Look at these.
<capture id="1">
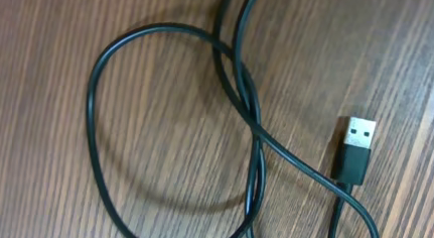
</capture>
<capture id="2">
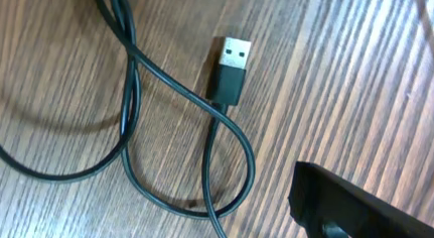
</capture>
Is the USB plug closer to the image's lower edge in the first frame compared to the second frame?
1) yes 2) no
1)
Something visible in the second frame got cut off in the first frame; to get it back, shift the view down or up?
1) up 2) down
2)
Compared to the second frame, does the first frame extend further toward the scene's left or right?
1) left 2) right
1)
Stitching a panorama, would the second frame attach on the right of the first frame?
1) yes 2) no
1)
